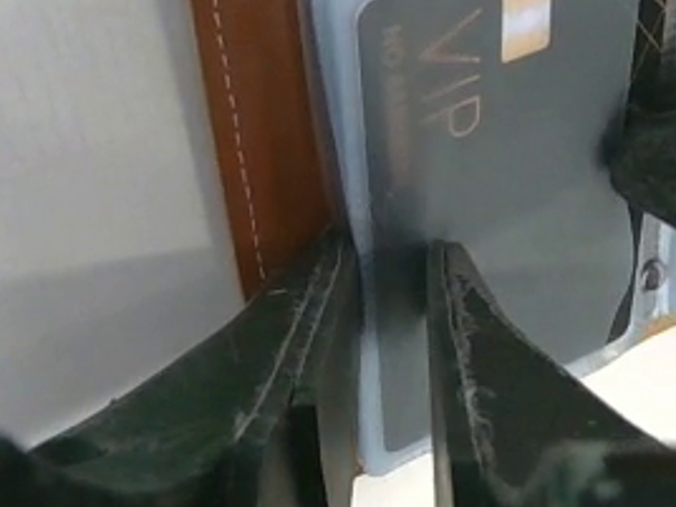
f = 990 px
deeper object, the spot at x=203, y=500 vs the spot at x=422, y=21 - the spot at x=422, y=21
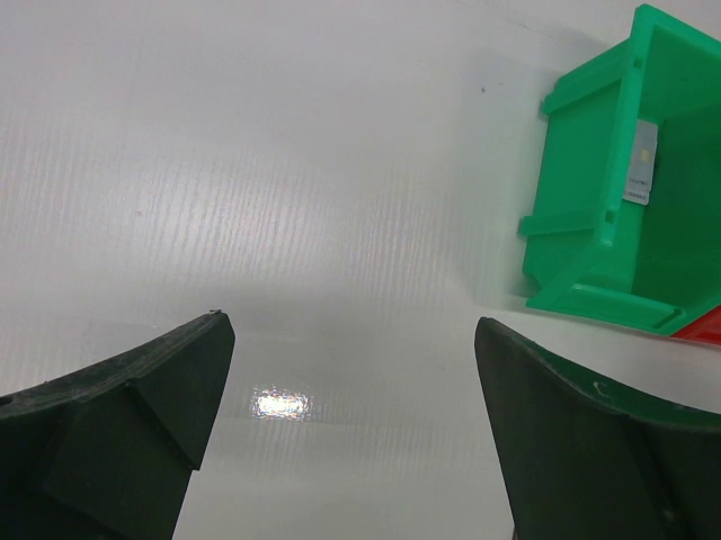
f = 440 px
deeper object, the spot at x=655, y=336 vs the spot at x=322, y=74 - the spot at x=655, y=336
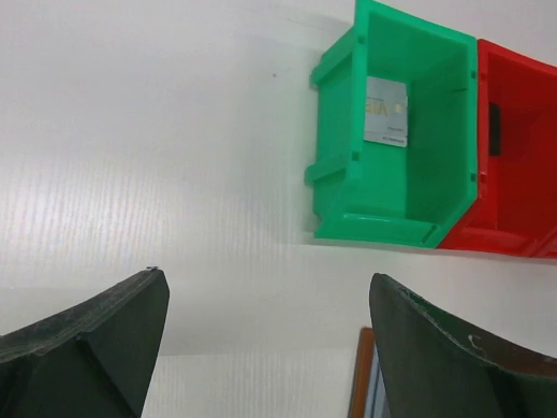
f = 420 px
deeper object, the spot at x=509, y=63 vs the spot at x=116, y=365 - the spot at x=509, y=63
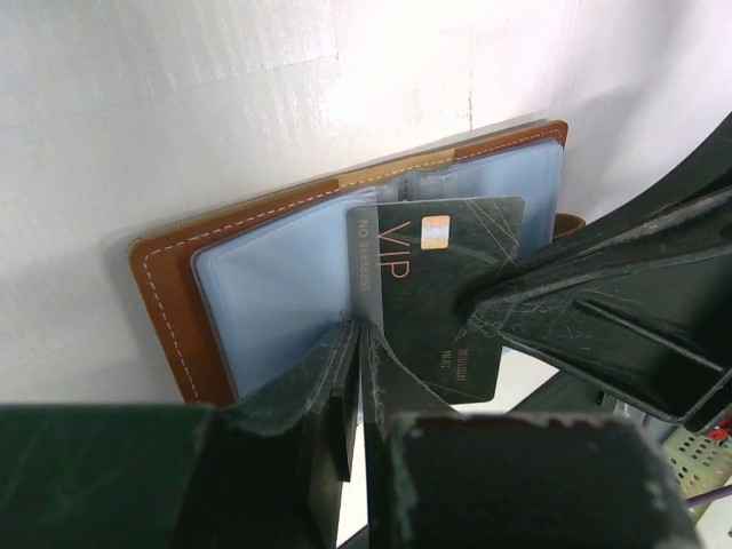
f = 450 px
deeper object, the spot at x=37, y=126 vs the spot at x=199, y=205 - the spot at x=199, y=205
